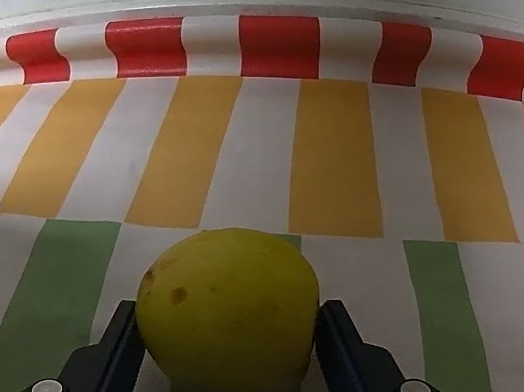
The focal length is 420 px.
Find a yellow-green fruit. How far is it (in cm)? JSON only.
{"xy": [229, 301], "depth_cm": 9.0}
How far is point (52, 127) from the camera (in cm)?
21.6
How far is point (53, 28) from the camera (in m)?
0.221
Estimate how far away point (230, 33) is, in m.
0.210
